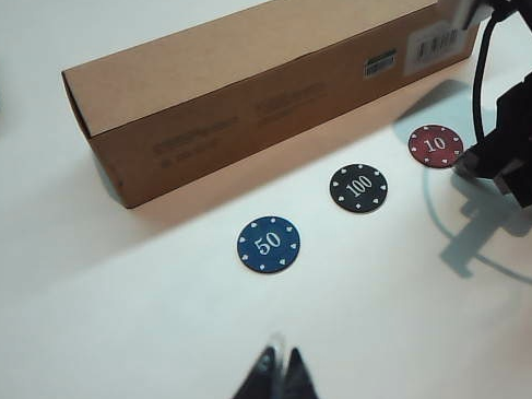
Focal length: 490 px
Q: When the box located at 177,107 is dragged toward the photo's centre, which side of it trails, left or right?
(A) right
(B) left
A: B
Q: On a centred gripper, which side is a bumper pad against the box located at 177,107 least needed, left or right?
(A) left
(B) right
A: B
Q: To spot the red chip located at 436,145 near the beginning of an edge-to-edge sweep of the photo, should the sweep begin at the right or left edge?
(A) right
(B) left
A: A
